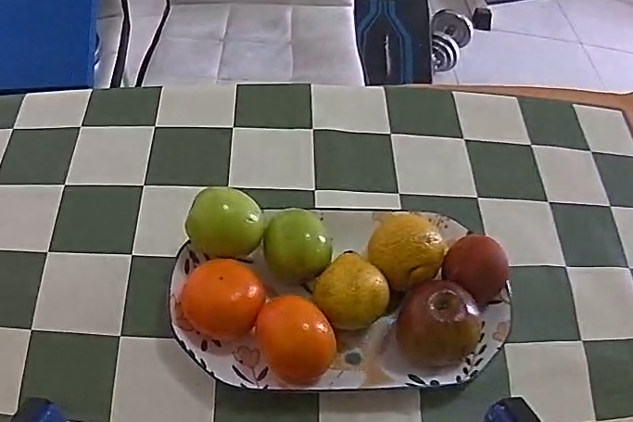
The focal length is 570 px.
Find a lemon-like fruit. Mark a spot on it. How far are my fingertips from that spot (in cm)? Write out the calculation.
Where the fingertips would meet: pixel (269, 391), depth ≈ 13.1 cm
Lemon-like fruit: pixel (406, 249), depth ≈ 41.1 cm
Ahead = object depth − fingertip depth = 41.1 − 13.1 = 28.0 cm
Right of the fingertips ≈ 10.0 cm
Down from the fingertips ≈ -3.0 cm
Straight-line distance = √(ahead² + right² + down²) = √(28.0² + 10.0² + (-3.0)²) = 29.9 cm
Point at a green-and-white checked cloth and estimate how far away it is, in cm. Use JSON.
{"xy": [118, 355], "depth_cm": 42.8}
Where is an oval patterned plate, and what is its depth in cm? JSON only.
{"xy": [494, 345], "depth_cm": 41.0}
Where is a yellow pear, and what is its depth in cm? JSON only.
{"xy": [353, 289], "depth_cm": 39.3}
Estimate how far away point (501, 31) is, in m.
1.778
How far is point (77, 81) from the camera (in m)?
0.940
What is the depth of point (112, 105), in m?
0.564
